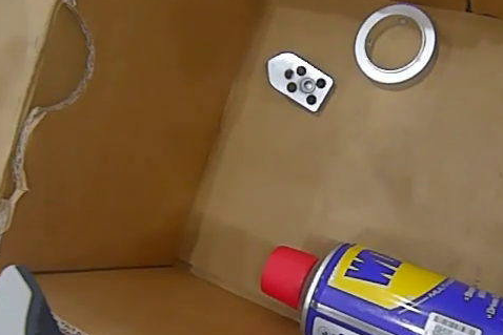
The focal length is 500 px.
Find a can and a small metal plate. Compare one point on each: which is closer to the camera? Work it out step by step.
Can: pixel (393, 319), depth ≈ 24.5 cm
Small metal plate: pixel (298, 81), depth ≈ 32.1 cm
Depths: 24.5 < 32.1
Closer to the camera: can
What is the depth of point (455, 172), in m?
0.302
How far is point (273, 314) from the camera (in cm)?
33.2
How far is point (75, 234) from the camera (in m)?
0.280
